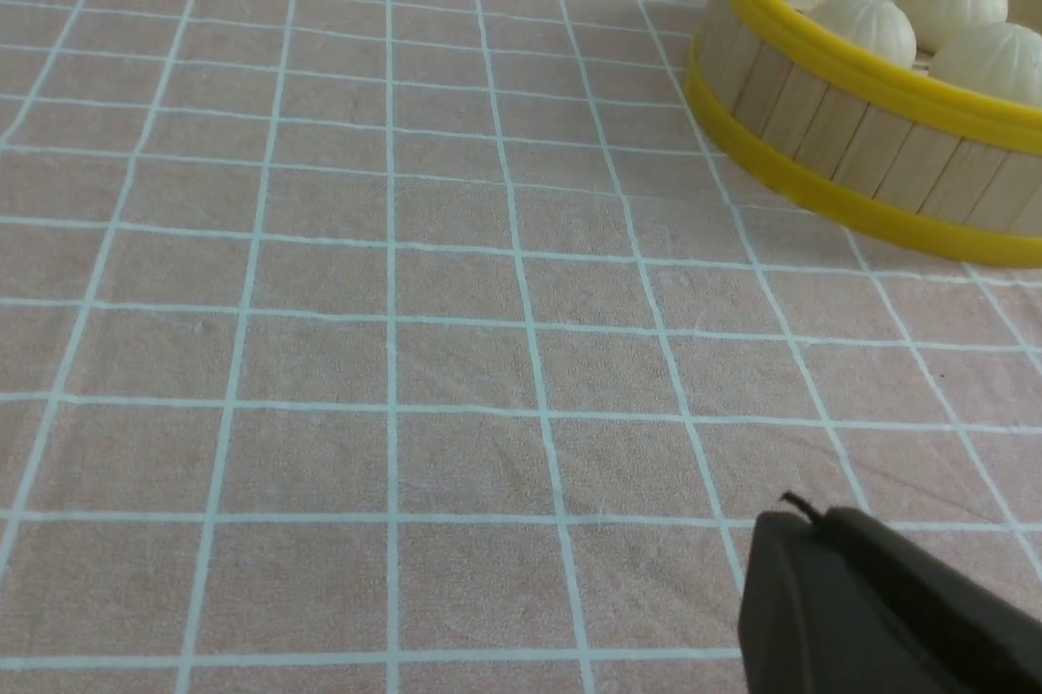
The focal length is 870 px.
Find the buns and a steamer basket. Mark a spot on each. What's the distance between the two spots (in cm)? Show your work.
Buns: at (997, 62), depth ~ 37.3 cm
Steamer basket: at (871, 145), depth ~ 35.0 cm
Offset in the image plane ~ 7.6 cm
Depth offset = 37.3 - 35.0 = 2.3 cm
Straight-line distance = sqrt(offset in the image plane**2 + depth offset**2) = sqrt(7.6**2 + 2.3**2) = 7.9 cm
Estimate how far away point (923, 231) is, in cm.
36.2
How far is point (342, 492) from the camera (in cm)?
24.6
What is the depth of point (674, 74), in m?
0.45
